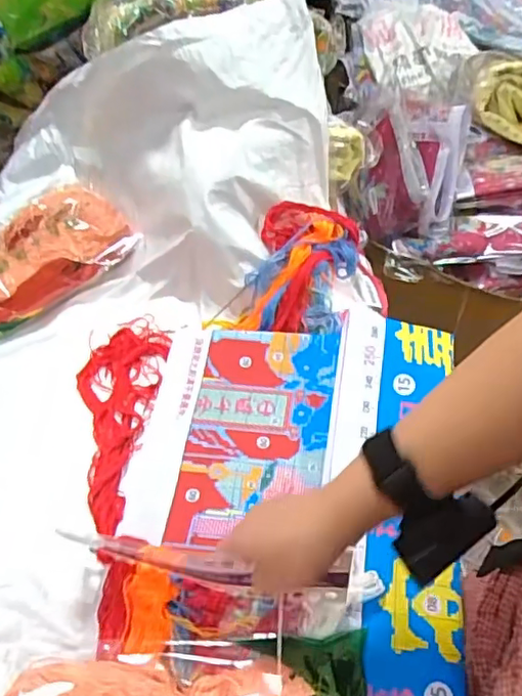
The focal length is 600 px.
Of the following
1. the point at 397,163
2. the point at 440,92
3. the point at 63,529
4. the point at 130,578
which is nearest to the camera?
the point at 130,578

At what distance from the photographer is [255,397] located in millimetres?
651

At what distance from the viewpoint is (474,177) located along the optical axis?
114.3 centimetres

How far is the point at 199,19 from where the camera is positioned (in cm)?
67.7

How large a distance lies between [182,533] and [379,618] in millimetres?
196

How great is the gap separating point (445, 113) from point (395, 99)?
9.2 centimetres

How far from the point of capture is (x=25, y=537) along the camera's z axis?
0.559 meters

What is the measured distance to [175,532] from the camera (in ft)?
1.845

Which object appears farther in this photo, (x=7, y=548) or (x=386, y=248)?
(x=386, y=248)

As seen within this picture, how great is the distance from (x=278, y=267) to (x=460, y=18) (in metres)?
1.366

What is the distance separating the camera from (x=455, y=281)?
1082mm

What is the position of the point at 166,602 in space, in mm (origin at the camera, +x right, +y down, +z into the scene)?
(-78, 215, 505)

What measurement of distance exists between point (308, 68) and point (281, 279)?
0.245m

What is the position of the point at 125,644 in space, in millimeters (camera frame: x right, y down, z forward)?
(-106, 237, 480)

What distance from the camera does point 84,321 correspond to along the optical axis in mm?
734

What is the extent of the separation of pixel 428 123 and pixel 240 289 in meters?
0.572

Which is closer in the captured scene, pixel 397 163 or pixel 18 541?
pixel 18 541

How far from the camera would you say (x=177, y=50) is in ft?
2.243

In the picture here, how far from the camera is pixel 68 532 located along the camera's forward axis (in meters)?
0.565

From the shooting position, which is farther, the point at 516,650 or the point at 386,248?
the point at 386,248

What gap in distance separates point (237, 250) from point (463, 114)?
1.971 ft

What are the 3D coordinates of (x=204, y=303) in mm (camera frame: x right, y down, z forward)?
(-67, -53, 755)

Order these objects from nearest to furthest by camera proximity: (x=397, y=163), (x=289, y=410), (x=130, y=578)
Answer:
1. (x=130, y=578)
2. (x=289, y=410)
3. (x=397, y=163)
